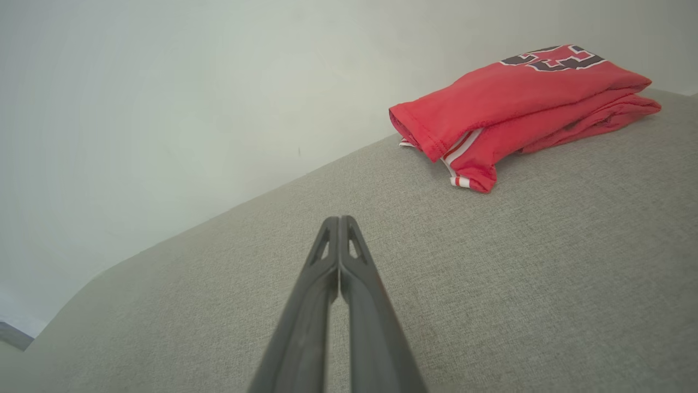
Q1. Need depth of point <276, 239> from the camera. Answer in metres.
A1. Around 0.326 m.

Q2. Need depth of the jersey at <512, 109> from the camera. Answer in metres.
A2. Around 0.237 m.

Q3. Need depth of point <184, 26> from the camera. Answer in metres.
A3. Around 0.480 m.

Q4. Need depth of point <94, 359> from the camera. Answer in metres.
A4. Around 0.290 m.

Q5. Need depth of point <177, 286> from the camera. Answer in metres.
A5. Around 0.335 m.

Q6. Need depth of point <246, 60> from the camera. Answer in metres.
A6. Around 0.518 m.

